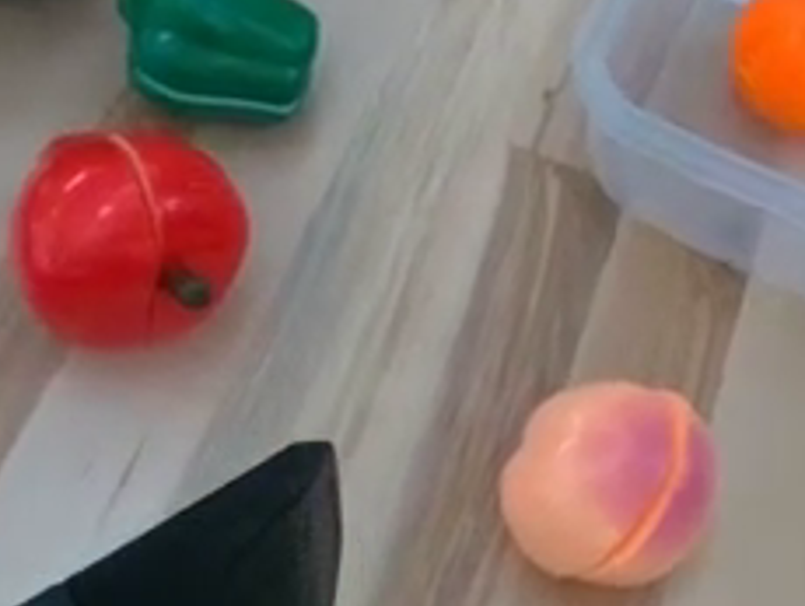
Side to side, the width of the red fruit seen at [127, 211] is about 5.6cm.
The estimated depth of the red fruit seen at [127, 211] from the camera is 27.7cm.
